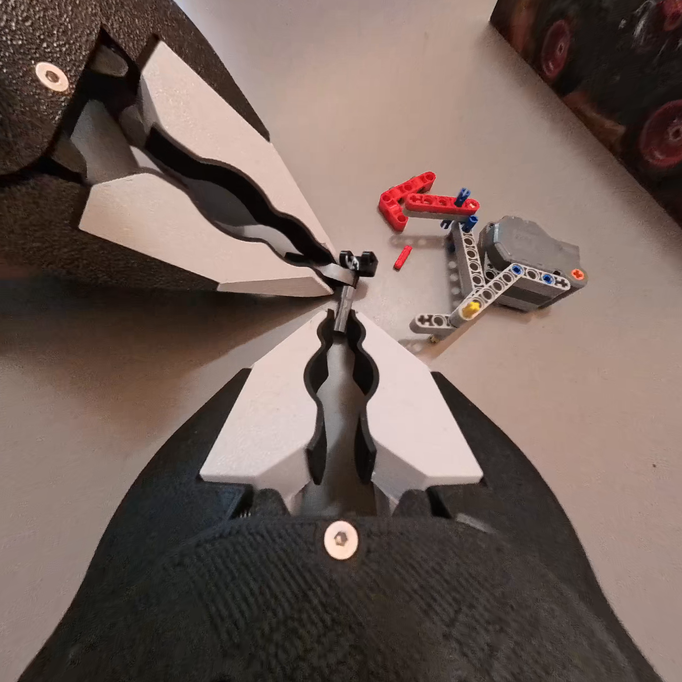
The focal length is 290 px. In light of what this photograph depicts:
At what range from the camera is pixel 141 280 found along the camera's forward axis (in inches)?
3.59

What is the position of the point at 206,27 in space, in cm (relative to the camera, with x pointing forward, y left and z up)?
(20.6, 9.7, 22.6)

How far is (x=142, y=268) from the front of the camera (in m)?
0.091

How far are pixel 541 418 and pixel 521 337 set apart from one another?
43mm

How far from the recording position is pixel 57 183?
0.076m

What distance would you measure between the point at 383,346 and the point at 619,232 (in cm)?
19.3

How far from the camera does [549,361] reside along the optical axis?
0.156 m

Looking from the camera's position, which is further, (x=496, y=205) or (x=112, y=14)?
(x=496, y=205)

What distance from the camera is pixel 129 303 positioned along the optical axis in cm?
14.9

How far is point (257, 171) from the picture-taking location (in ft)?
0.365

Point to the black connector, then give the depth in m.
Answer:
[360,262], 0.144 m

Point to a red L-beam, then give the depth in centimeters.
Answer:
(395, 206), 16.9 centimeters

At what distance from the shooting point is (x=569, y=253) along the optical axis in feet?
0.483

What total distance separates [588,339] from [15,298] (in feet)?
1.003

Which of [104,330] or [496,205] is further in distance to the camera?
[496,205]

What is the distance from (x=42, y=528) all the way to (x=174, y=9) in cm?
19.9

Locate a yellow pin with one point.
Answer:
[472,308]

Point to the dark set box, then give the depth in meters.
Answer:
(609,74), 0.182 meters

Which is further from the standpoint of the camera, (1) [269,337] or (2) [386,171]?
(2) [386,171]

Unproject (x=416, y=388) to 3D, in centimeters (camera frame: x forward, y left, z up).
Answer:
(8.7, -2.3, -1.4)

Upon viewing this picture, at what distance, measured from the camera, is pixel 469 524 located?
5.6cm
